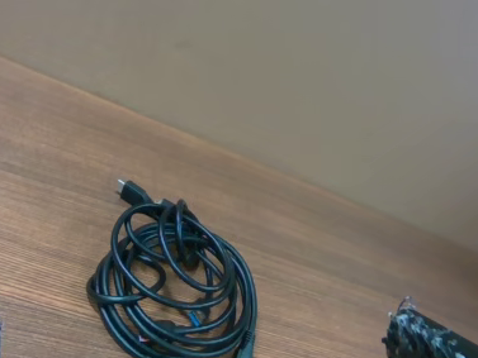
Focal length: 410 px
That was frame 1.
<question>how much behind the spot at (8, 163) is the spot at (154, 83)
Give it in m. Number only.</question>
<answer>0.223</answer>
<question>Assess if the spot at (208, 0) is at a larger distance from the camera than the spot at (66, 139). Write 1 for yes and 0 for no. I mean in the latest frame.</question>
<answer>1</answer>
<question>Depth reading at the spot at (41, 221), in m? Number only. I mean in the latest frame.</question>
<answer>0.327</answer>
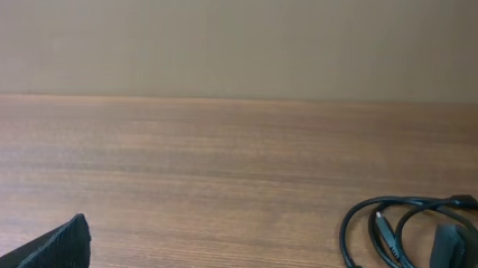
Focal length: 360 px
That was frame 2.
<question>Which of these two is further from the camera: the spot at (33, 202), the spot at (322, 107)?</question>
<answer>spot at (322, 107)</answer>
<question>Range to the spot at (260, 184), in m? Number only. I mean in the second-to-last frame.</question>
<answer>0.602</answer>
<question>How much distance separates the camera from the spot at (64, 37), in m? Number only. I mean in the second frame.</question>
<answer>0.654</answer>
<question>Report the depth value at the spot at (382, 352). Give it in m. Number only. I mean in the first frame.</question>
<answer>0.416</answer>
